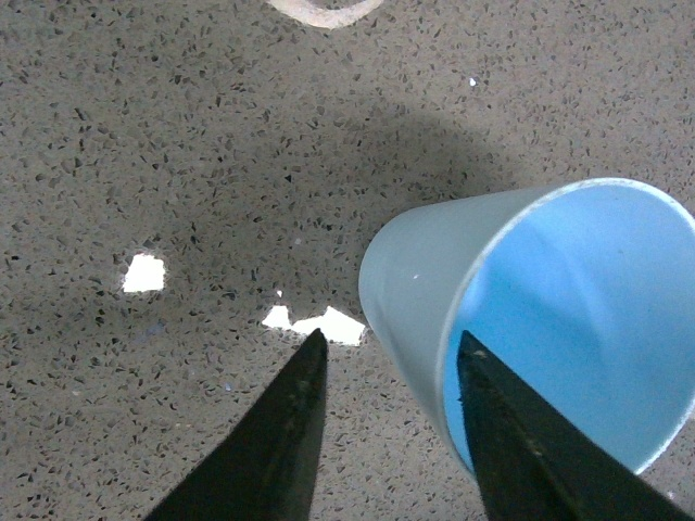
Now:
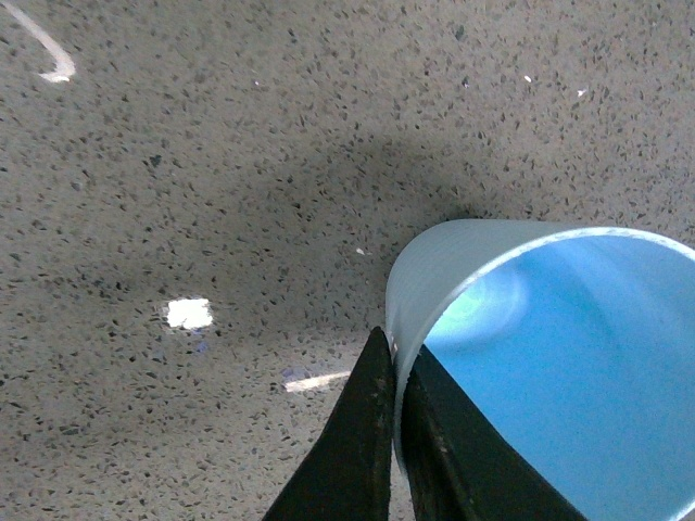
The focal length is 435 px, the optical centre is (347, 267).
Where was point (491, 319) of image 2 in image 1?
out of view
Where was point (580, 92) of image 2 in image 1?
out of view
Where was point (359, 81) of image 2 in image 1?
out of view
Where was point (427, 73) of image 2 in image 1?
out of view
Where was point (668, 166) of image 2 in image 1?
out of view
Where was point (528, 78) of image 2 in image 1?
out of view
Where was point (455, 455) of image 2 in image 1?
on the gripper
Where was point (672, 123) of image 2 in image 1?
out of view
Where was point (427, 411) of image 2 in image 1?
on the gripper
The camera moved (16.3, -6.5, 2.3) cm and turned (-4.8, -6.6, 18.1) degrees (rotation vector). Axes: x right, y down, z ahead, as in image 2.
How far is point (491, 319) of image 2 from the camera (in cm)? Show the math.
Match in image 1: out of view, so can't triangulate
Estimated depth ≈ 17.4 cm
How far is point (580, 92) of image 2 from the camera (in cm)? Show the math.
Match in image 1: out of view, so can't triangulate
Estimated depth ≈ 17.4 cm
